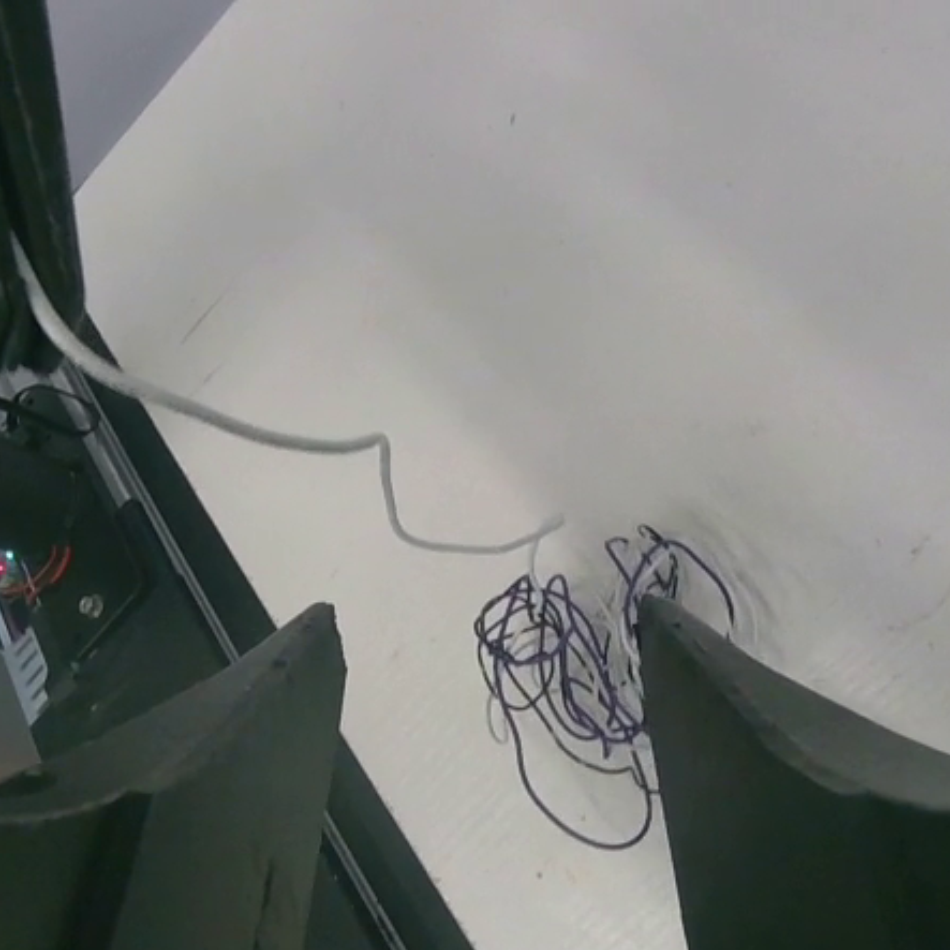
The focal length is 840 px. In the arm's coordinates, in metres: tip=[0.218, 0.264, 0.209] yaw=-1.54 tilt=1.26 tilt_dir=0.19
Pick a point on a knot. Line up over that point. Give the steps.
Knot: at (485, 642)
Where the gripper would land: (721, 722)
Offset right in the image ≈ -0.099 m
Offset up in the image ≈ 0.039 m
Image right, in the arm's axes = (cos(yaw), sin(yaw)) = (cos(-1.54), sin(-1.54)) = (0.031, -1.000)
Image up, in the arm's axes = (-sin(yaw), cos(yaw)) = (1.000, 0.031)
Move = offset right * image right + offset up * image up = -0.099 * (0.031, -1.000) + 0.039 * (1.000, 0.031) = (0.036, 0.100) m
Target = tip + move = (0.218, 0.264) + (0.036, 0.100) = (0.254, 0.364) m
Distance to move = sqrt(0.036^2 + 0.100^2) = 0.106 m
Lined up already (within 0.02 m)? 0.106 >= 0.02, so no
